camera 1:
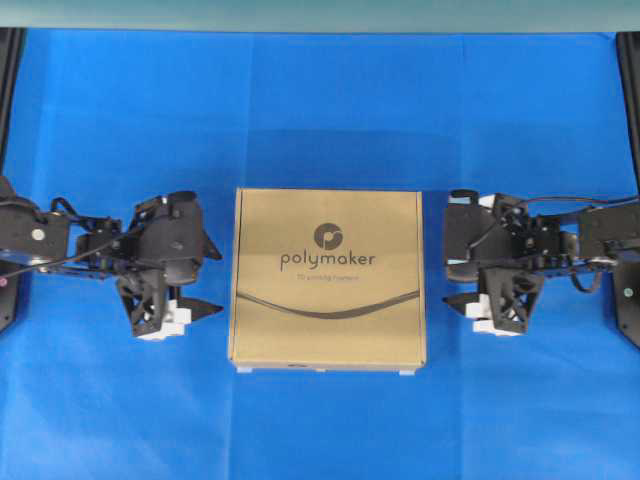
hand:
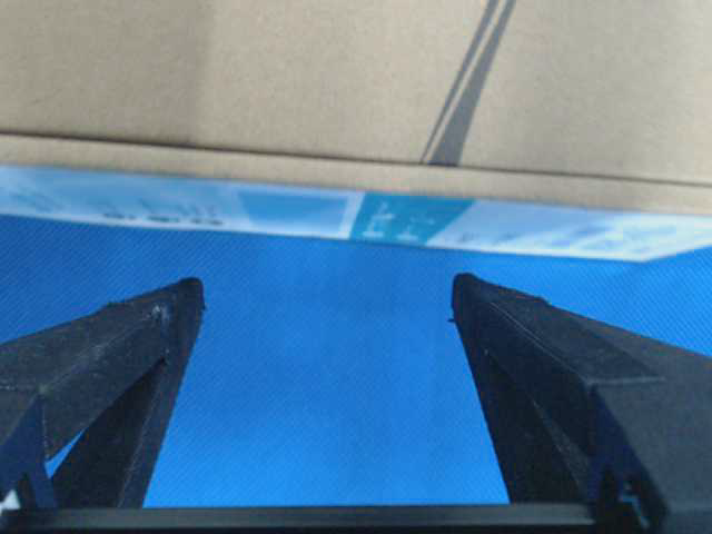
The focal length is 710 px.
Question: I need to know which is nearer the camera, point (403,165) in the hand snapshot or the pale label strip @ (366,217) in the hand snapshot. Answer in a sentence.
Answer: I'd say point (403,165) in the hand snapshot.

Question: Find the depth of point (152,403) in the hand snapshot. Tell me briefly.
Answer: Maybe 5.2 in.

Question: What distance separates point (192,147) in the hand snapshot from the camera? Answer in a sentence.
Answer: It's 6.3 in away.

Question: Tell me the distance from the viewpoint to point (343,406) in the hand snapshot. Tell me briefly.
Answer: Somewhere near 9.0 in.

